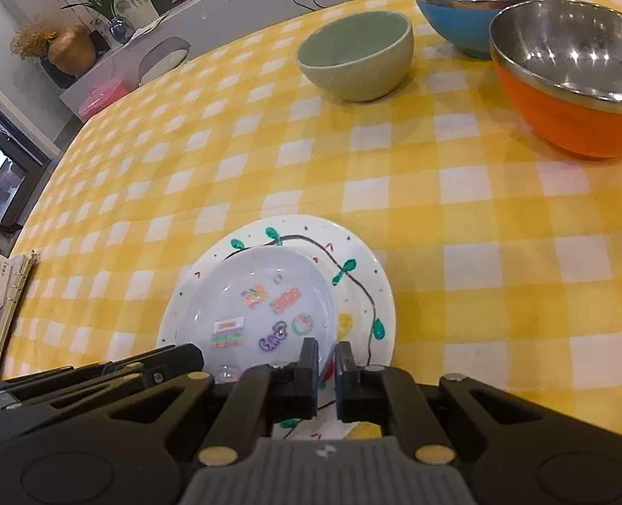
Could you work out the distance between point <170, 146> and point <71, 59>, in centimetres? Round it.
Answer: 220 centimetres
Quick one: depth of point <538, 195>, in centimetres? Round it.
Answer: 19 centimetres
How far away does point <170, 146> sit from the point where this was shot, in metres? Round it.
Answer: 0.39 metres
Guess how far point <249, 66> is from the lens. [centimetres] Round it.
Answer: 43 centimetres
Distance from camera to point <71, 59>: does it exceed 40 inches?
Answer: yes
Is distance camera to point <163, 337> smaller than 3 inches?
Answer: no
